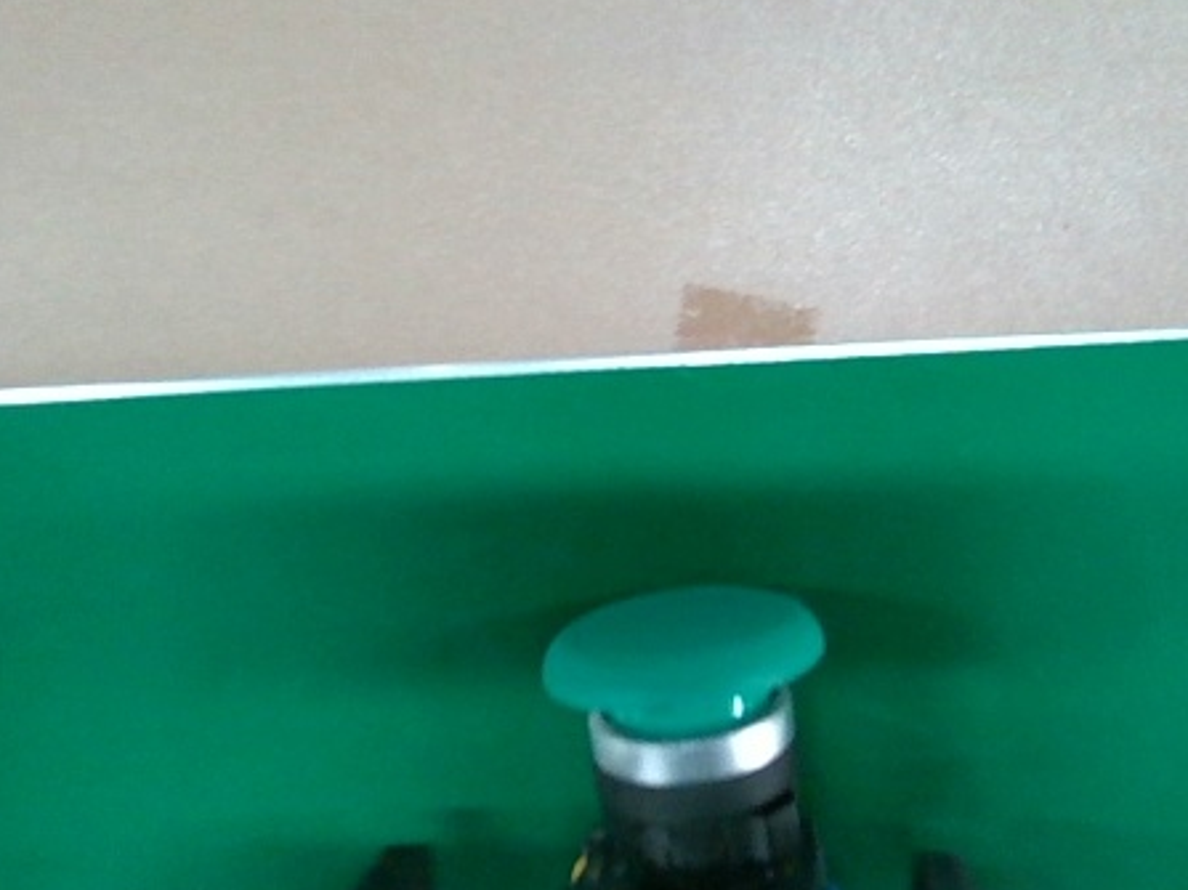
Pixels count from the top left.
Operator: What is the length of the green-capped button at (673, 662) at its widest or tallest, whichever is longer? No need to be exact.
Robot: Approximately 4 centimeters
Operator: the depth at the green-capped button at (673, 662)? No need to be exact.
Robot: Approximately 15 centimeters
